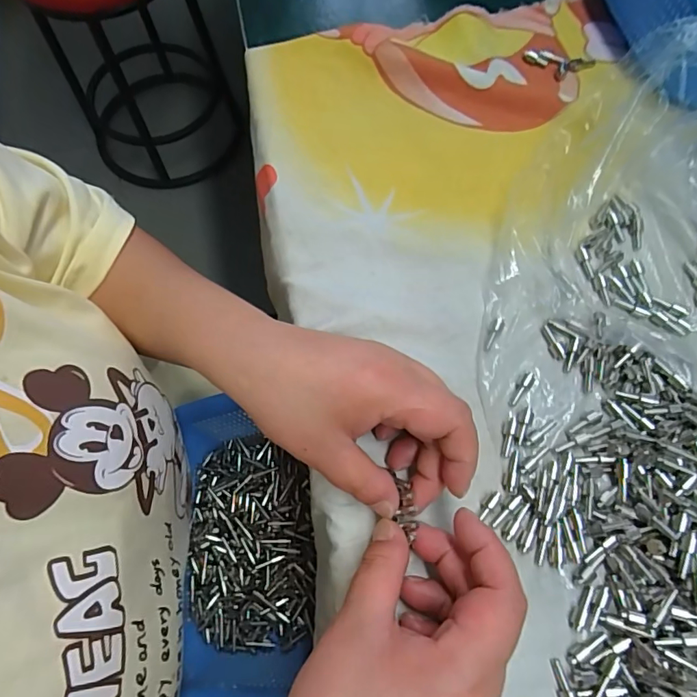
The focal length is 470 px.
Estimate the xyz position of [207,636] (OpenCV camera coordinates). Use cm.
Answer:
(-11.0, 22.6, 36.9)

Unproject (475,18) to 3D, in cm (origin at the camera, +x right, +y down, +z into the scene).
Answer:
(9.7, -25.3, 36.1)

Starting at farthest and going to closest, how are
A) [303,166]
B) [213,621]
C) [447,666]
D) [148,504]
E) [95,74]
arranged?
[95,74]
[213,621]
[303,166]
[148,504]
[447,666]

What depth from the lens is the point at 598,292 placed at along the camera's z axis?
11.50 inches

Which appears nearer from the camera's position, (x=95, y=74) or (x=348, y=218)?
(x=348, y=218)

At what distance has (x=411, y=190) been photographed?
1.029 feet

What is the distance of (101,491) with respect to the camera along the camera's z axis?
21.4 cm

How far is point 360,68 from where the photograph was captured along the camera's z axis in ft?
1.160

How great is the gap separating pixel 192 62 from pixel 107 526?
143.6 centimetres

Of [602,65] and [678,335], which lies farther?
[602,65]

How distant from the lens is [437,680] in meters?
0.170

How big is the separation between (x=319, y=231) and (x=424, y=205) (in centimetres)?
7.2

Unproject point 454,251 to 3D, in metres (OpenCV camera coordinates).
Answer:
(0.068, -0.062, 0.301)

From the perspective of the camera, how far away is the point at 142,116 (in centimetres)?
115.5

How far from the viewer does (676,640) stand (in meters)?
0.220

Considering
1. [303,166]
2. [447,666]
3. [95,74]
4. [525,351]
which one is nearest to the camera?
[447,666]

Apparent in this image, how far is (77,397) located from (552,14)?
429 mm

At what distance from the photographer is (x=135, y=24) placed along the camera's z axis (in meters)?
1.098

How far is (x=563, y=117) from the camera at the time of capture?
12.75 inches

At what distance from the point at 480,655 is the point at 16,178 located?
0.309m

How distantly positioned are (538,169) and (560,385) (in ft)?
0.477

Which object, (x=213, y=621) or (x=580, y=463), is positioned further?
(x=213, y=621)

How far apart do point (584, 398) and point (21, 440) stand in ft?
0.923
